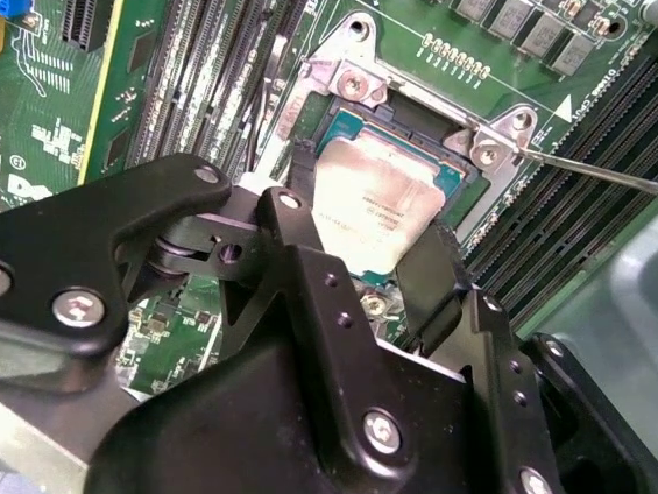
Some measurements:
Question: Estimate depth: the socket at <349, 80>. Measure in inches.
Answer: approximately 5.1 inches

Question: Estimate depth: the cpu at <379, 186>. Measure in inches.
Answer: approximately 5.7 inches

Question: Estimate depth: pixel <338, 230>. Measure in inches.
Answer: approximately 6.1 inches

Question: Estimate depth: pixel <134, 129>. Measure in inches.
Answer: approximately 5.5 inches

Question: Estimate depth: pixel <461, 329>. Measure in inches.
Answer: approximately 4.2 inches

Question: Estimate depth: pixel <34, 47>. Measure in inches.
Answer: approximately 5.2 inches

